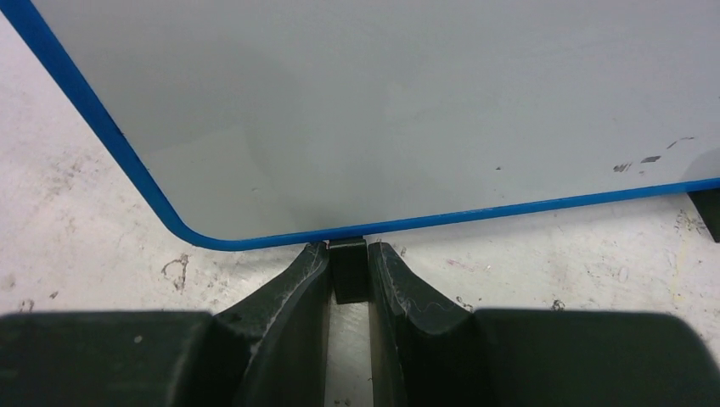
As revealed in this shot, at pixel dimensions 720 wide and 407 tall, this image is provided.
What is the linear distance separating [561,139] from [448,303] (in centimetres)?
6.8

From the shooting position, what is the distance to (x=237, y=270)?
0.150 m

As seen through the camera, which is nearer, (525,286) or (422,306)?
(422,306)

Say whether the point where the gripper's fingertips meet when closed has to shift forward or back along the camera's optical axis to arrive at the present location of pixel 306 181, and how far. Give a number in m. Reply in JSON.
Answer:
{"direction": "back", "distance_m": 0.037}

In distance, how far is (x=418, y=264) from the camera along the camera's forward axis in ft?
0.497

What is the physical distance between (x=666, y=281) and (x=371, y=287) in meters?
0.122

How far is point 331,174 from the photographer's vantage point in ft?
0.367

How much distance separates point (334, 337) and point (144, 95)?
103mm

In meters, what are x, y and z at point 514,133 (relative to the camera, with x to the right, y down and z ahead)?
(0.047, -0.021, 0.109)

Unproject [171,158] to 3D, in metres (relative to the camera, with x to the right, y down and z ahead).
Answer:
(-0.051, -0.012, 0.100)

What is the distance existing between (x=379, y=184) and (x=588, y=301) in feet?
0.331

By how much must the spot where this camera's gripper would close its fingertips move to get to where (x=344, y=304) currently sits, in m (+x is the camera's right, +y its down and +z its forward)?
(-0.002, 0.022, -0.004)

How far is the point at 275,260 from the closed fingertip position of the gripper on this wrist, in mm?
31

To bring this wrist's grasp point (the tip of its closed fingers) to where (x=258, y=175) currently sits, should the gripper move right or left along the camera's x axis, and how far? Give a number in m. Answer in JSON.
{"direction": "left", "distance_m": 0.026}

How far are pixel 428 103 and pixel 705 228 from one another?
150 mm

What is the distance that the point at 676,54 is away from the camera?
0.096 m

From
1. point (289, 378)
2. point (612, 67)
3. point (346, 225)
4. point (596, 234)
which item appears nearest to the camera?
point (289, 378)

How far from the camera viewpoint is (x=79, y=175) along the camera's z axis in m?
0.167

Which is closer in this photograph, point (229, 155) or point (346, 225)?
point (229, 155)

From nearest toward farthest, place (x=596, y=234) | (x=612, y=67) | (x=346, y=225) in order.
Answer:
1. (x=612, y=67)
2. (x=346, y=225)
3. (x=596, y=234)

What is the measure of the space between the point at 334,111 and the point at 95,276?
127mm

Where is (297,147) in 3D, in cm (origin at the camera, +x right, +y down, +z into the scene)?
(-1.7, -1.5, 10.2)

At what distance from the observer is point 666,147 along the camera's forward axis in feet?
0.405

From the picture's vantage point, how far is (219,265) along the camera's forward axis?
0.151 metres

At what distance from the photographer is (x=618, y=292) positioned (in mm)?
147

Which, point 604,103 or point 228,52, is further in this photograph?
point 604,103

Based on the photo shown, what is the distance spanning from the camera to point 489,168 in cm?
11.9
